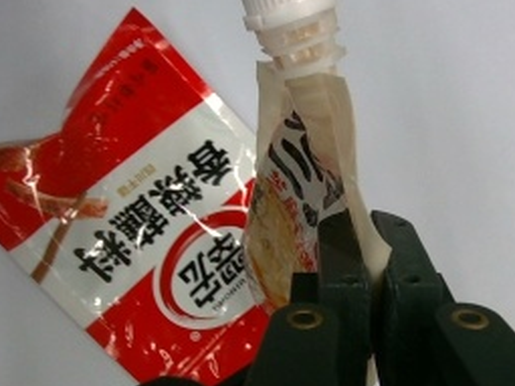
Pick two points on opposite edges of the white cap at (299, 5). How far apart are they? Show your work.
Real size ≈ 1.6 cm
Endpoints: (243, 5), (332, 5)
Size in pixels = 332 - 243 = 89 px
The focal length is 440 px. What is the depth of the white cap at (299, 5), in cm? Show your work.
Depth = focal length * real size / size in pixels = 440 * 1.6 / 89 = 7.9 cm
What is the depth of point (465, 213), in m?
0.336
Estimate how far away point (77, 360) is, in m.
0.248
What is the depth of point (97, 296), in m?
0.253
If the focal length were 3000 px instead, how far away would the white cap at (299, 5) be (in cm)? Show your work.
Depth = focal length * real size / size in pixels = 3000 * 1.6 / 89 = 53.9 cm
